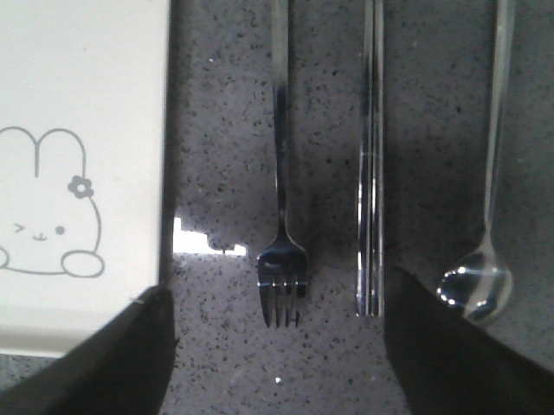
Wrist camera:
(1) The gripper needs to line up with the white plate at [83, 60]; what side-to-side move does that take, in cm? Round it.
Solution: About 9 cm to the left, I think.
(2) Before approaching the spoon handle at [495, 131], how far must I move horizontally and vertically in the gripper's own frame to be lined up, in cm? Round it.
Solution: It's 10 cm to the right and 3 cm up in the gripper's frame.
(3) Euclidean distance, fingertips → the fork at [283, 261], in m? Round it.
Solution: Roughly 0.09 m.
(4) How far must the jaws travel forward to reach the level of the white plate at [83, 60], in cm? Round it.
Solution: 11 cm ahead.
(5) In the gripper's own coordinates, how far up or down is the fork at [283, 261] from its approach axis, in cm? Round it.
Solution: For the arm to point straight at the fork at [283, 261], its up/down shift in the tool frame is 3 cm down.
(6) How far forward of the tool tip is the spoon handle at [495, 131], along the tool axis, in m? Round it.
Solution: About 0.11 m along the axis.
